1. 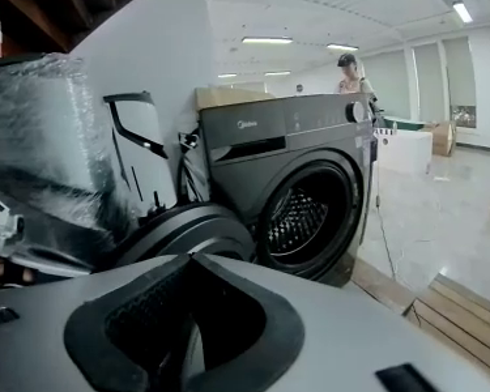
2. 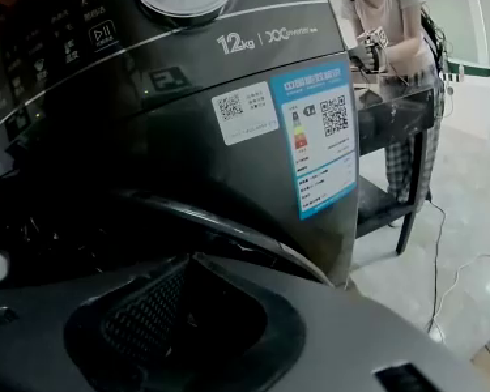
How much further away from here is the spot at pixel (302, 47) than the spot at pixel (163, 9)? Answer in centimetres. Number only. 4.4
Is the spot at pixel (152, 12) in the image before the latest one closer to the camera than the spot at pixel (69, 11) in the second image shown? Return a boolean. False
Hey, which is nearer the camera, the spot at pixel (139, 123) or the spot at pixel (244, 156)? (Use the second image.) spot at pixel (139, 123)
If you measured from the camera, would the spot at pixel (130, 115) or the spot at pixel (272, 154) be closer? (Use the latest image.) spot at pixel (130, 115)
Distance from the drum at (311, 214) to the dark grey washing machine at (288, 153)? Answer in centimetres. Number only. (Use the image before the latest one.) 42.2
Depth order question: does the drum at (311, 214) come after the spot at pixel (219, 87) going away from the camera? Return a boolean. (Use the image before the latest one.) False
